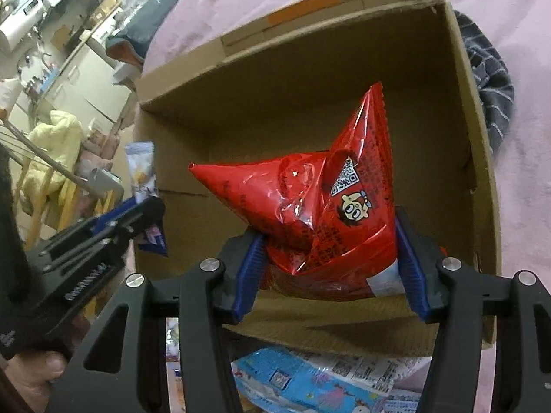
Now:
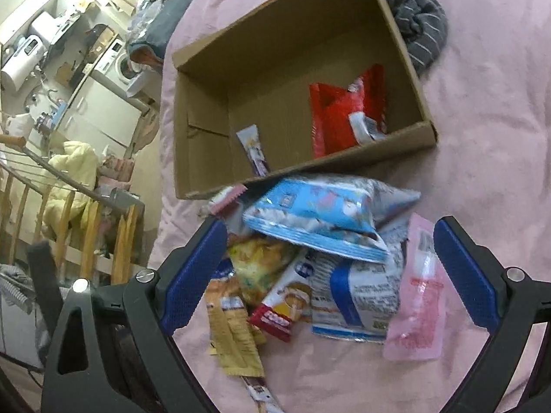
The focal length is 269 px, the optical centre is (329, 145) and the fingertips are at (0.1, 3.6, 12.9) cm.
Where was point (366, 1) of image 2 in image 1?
[433, 57]
